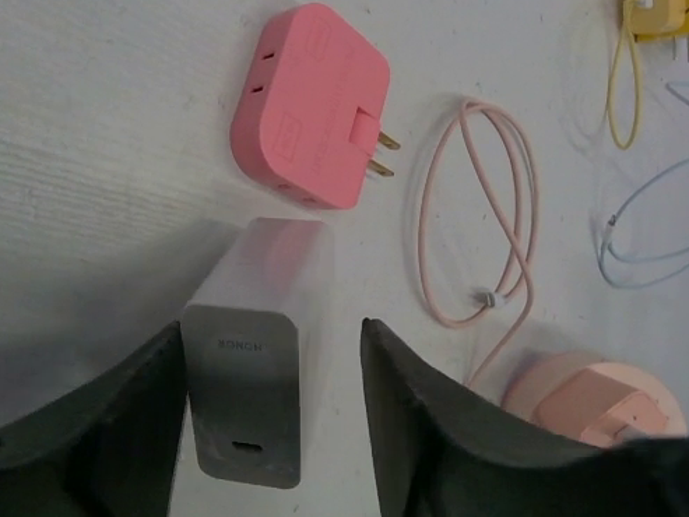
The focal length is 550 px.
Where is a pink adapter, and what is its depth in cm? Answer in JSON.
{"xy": [309, 104], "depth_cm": 18.6}
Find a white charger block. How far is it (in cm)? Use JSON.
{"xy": [257, 345], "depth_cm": 12.4}
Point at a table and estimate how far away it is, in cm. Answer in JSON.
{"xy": [18, 108], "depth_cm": 14.0}
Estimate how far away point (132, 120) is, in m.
0.161
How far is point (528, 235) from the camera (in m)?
0.335
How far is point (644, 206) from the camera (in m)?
0.484
